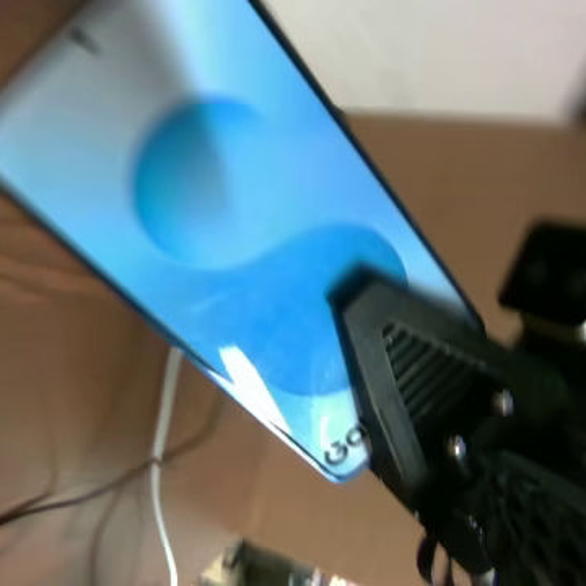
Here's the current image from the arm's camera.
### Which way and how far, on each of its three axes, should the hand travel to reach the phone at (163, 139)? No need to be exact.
1 cm to the left; 5 cm up; 6 cm forward.

